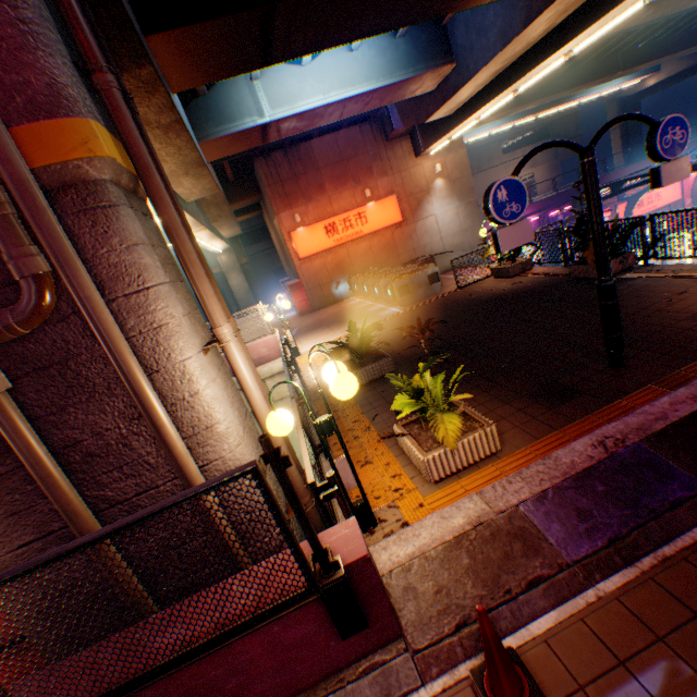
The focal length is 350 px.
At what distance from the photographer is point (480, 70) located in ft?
38.5

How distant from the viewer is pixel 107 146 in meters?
3.23

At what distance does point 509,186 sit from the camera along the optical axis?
4.33 metres

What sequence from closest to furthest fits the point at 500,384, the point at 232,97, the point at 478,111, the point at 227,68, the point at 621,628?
the point at 621,628
the point at 500,384
the point at 227,68
the point at 232,97
the point at 478,111

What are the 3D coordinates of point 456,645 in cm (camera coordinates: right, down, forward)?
(90, 245, 288)

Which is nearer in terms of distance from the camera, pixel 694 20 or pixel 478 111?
pixel 478 111

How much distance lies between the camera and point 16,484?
348 centimetres

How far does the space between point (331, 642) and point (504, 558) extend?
1.73 metres

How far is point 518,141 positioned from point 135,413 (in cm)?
5979

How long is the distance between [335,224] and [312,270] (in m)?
2.95

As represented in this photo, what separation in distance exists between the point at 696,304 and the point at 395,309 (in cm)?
901

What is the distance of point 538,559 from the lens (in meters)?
3.22

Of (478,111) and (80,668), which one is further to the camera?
(478,111)

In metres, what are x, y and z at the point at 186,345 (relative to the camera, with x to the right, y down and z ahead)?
(-1.71, -0.03, 3.69)

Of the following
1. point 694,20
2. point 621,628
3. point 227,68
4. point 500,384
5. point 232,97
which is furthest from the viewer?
point 694,20

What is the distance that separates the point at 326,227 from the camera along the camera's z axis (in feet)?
65.8

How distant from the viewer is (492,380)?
6.32 metres

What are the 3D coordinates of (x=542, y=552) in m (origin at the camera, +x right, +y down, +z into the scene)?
(1.82, 1.91, 3.25)

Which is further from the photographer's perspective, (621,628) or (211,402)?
(211,402)

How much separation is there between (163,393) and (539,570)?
399cm

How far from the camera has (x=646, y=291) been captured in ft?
24.8

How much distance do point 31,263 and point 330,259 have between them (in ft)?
60.6

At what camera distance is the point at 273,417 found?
138 inches
